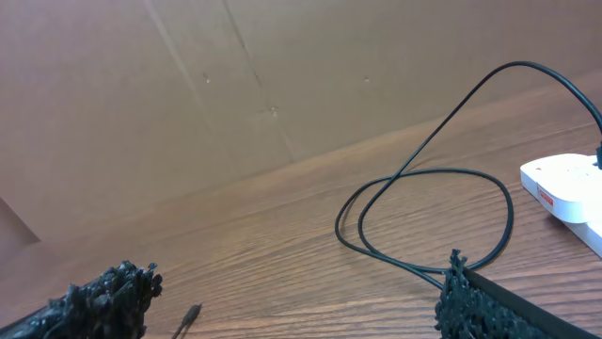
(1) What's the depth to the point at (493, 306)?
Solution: about 7.2 centimetres
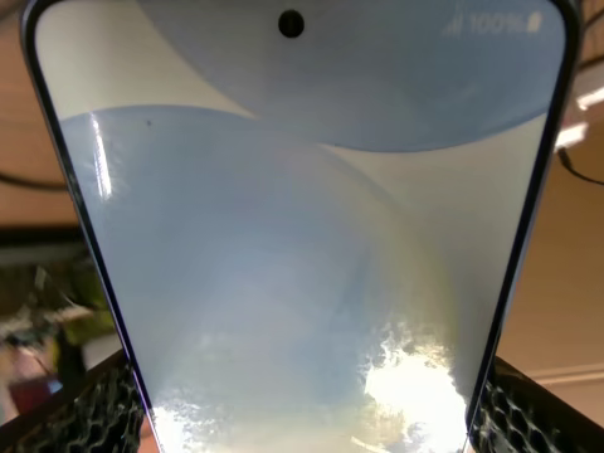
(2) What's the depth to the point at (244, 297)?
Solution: about 7.6 centimetres
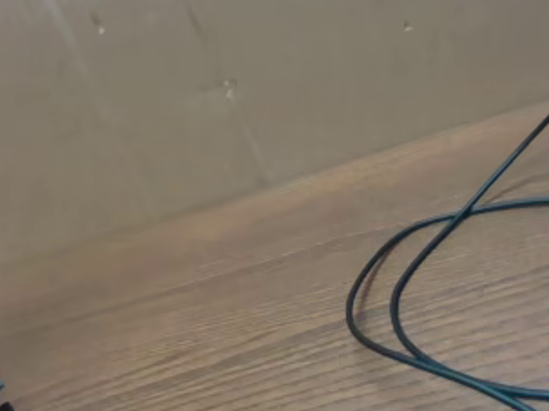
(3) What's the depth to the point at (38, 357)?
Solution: about 53.0 centimetres
